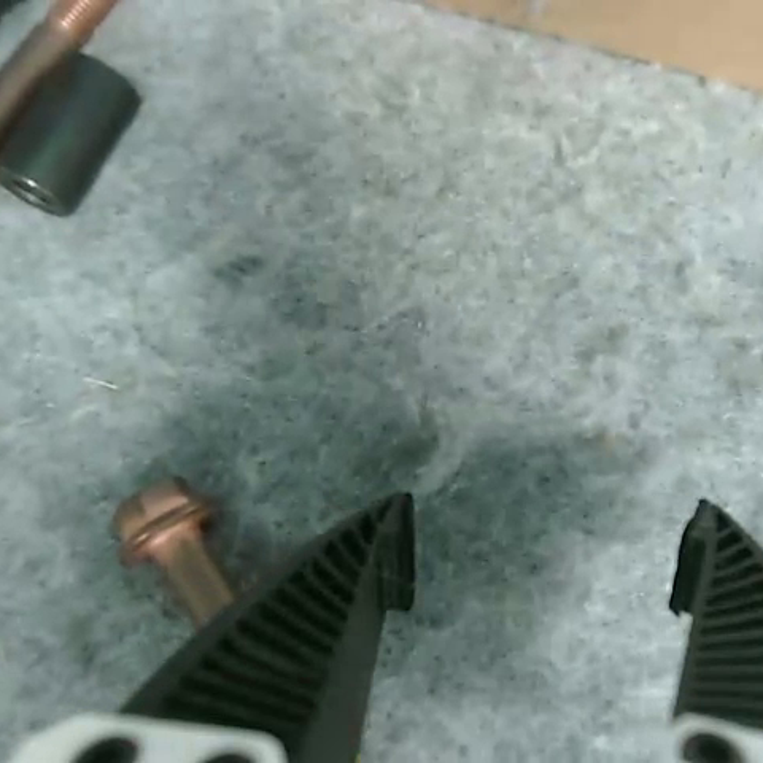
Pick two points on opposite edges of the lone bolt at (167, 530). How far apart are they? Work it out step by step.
Physical size ≈ 2.4 cm
Endpoints: (131, 499), (228, 584)
Apparent size = sqrt((228 - 131)^2 + (584 - 499)^2) = 129 px
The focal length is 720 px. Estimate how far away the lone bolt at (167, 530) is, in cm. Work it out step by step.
Depth = focal length * physical size / apparent size = 720 * 2.4 / 129 = 13.4 cm
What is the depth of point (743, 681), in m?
0.086
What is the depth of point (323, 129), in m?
0.176
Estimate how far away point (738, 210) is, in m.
0.170
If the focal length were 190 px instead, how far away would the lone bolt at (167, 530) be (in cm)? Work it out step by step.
Depth = focal length * physical size / apparent size = 190 * 2.4 / 129 = 3.5 cm
